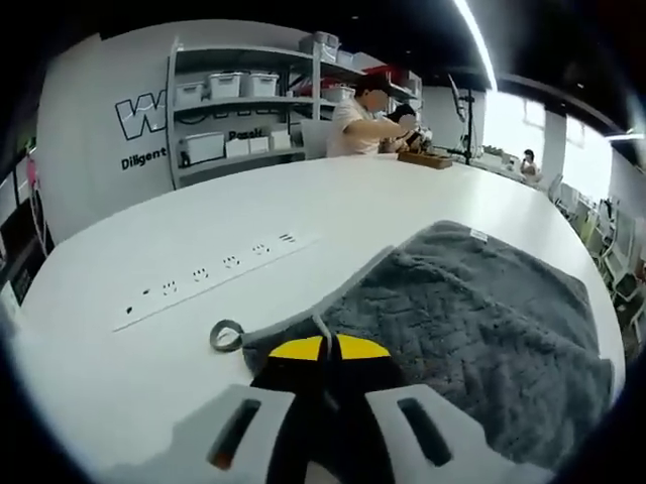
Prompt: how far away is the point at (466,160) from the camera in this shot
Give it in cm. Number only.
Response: 154.8

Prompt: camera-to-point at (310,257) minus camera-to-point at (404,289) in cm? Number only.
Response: 6.3

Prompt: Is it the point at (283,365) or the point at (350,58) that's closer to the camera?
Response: point at (283,365)

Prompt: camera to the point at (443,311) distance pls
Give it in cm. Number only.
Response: 16.1

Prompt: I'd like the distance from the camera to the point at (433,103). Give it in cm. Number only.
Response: 422.4

